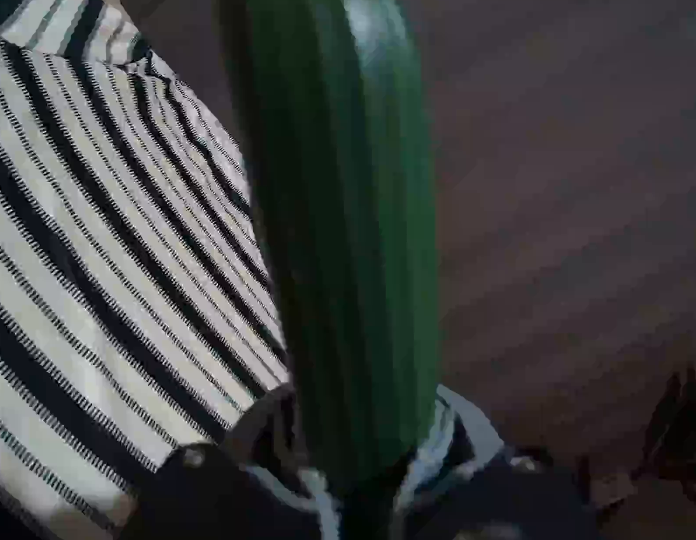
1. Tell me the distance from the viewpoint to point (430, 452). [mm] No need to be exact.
86 mm
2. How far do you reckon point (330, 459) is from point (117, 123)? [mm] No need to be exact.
302 mm
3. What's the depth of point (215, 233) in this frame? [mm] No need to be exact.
354 mm
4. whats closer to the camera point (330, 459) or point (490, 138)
Point (330, 459)
